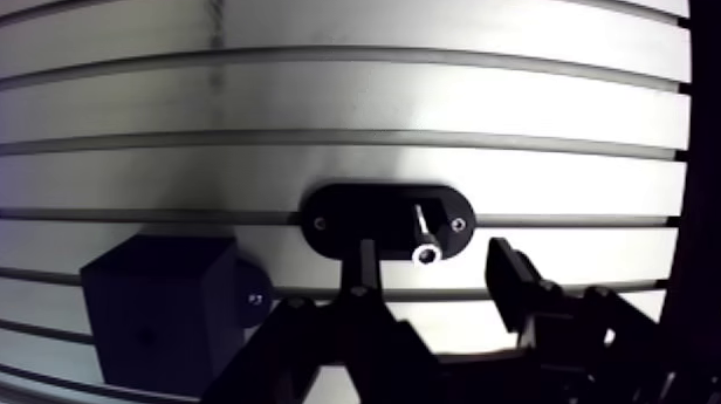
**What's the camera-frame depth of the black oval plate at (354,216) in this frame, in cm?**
The depth is 25.7 cm.

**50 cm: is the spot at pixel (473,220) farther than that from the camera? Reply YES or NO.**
NO

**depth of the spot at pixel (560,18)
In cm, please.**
Its depth is about 24.9 cm.

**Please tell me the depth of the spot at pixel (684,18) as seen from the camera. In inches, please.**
Maybe 9.9 in.

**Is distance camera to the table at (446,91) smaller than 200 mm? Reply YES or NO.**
NO

